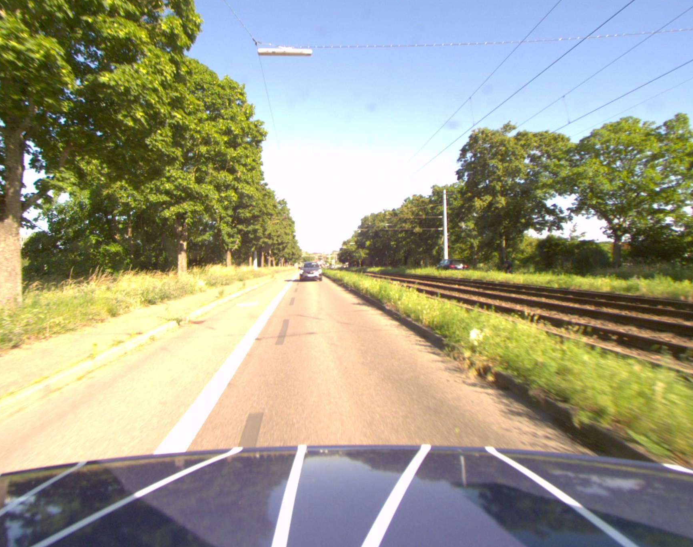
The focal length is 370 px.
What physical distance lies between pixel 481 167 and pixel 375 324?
3035 cm

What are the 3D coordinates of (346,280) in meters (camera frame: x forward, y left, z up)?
(22.03, 0.17, -0.38)

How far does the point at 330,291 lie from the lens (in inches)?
779

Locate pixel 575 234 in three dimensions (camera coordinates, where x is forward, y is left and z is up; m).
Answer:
(40.58, -22.91, 4.11)

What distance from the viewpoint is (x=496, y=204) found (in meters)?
30.9

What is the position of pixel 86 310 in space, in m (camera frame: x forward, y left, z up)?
(8.35, 6.49, -0.92)

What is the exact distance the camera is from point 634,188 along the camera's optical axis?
1022 inches

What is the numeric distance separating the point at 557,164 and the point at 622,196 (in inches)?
181

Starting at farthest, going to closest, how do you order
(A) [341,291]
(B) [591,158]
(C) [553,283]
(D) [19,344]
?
(B) [591,158], (A) [341,291], (C) [553,283], (D) [19,344]

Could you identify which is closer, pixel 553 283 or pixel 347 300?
pixel 347 300

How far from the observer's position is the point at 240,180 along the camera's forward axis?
18126mm

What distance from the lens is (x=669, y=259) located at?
29.0 m

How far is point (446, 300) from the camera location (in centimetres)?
1256

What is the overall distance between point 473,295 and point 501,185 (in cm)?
2049

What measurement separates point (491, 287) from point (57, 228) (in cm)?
2420

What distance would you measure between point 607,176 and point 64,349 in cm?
3306

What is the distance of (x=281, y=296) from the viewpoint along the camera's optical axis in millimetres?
16992

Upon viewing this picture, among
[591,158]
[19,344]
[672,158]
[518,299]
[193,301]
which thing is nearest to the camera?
[19,344]

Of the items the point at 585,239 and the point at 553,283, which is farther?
the point at 585,239

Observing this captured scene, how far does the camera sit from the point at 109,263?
74.1 ft

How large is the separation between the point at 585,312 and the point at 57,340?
12.5 meters

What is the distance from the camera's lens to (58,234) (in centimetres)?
1975
